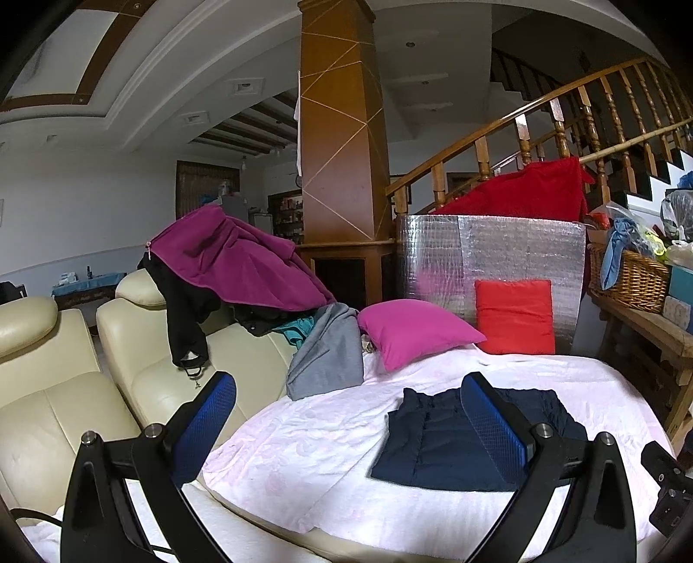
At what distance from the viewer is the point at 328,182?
117.7cm

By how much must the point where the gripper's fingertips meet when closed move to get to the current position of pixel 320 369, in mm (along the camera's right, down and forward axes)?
(-84, 206, 720)

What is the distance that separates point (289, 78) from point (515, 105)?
10.360 ft

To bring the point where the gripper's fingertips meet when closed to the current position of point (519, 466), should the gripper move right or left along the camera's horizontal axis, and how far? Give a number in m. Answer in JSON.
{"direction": "right", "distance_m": 0.055}

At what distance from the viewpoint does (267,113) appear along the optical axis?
289.1 centimetres

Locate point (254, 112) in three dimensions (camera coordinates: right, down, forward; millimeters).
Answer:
(-1234, -2489, 2817)

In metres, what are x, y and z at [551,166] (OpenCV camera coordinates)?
(1.017, -0.643, 0.900)

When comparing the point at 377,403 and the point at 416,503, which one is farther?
the point at 377,403

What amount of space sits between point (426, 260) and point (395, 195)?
383 millimetres

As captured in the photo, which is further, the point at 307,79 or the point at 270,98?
the point at 270,98

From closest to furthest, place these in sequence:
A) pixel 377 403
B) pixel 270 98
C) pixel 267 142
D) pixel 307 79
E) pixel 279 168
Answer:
1. pixel 377 403
2. pixel 307 79
3. pixel 270 98
4. pixel 267 142
5. pixel 279 168

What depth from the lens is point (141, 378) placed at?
0.51 meters

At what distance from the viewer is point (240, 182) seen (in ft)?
14.47

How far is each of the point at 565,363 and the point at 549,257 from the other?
52.2cm

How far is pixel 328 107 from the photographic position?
1075mm

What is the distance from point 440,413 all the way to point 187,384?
62.6 cm

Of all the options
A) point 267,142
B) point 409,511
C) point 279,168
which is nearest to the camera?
point 409,511

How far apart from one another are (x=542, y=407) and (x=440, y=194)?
42.62 inches

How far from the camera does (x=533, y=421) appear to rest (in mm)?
470

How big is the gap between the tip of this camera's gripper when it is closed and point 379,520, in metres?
0.43

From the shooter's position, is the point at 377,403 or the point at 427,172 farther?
the point at 427,172

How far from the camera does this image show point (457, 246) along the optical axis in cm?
119.8

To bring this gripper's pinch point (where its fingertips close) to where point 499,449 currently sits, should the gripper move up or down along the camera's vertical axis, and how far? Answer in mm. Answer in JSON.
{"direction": "down", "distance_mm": 21}

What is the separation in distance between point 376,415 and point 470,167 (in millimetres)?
4186

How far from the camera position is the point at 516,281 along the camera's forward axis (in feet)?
3.58

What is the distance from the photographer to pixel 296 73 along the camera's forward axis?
6.634ft

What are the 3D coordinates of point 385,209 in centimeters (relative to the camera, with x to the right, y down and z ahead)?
(20.1, -44.0, 129.0)
